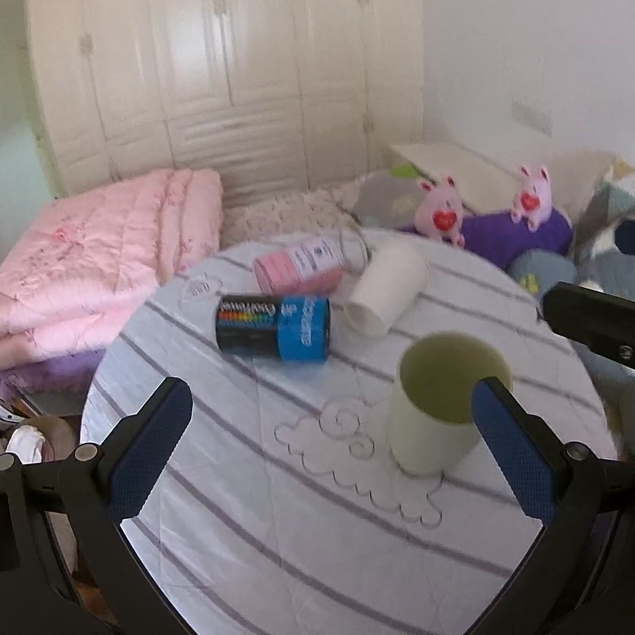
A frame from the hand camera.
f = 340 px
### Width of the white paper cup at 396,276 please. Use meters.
That'd be about 0.06 m.

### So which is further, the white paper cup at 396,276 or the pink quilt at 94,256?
The pink quilt, by depth.

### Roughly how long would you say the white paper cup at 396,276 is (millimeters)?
It comes to about 111 mm.

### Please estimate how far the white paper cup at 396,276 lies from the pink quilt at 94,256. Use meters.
About 0.92 m, straight-line.

